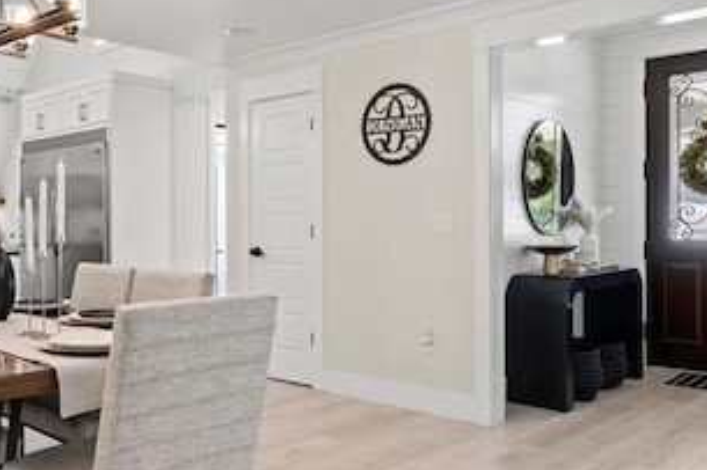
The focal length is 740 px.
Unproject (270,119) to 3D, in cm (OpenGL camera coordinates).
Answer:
(-62, 84, -534)

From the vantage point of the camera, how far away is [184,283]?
2812 mm

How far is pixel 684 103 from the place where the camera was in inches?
233

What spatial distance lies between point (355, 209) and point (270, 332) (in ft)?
9.97

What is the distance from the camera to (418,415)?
14.6 feet

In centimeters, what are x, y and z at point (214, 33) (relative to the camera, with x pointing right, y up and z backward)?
(-92, 132, -474)

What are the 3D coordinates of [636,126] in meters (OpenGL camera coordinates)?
(2.14, 0.85, -6.10)

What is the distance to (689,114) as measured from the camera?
5.91 metres

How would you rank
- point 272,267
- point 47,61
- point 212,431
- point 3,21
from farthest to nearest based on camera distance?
point 47,61, point 272,267, point 3,21, point 212,431

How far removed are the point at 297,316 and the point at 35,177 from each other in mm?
3425

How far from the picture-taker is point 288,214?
17.2ft

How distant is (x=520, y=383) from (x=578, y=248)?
1.28m

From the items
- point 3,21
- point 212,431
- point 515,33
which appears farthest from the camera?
point 515,33

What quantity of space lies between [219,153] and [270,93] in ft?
5.37

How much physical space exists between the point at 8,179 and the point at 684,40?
7.30m

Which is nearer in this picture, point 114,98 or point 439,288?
point 439,288

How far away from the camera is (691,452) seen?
3853 millimetres

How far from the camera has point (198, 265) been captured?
6.67 meters

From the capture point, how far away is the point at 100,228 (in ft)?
20.0

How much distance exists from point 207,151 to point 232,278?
1.63 meters

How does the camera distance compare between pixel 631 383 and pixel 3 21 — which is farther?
pixel 631 383

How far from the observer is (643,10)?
3761 millimetres

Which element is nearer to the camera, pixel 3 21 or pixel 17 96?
pixel 3 21
